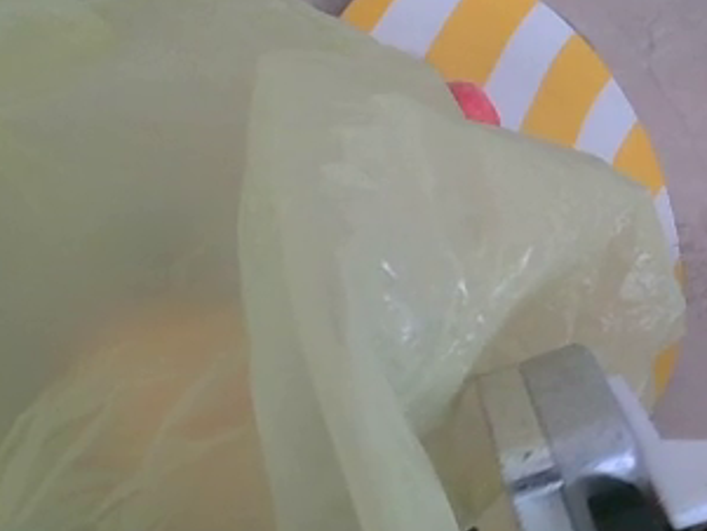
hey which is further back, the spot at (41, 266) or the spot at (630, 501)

the spot at (41, 266)

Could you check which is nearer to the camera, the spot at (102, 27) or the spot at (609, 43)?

the spot at (102, 27)

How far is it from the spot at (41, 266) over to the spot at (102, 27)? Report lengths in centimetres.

7.9 centimetres

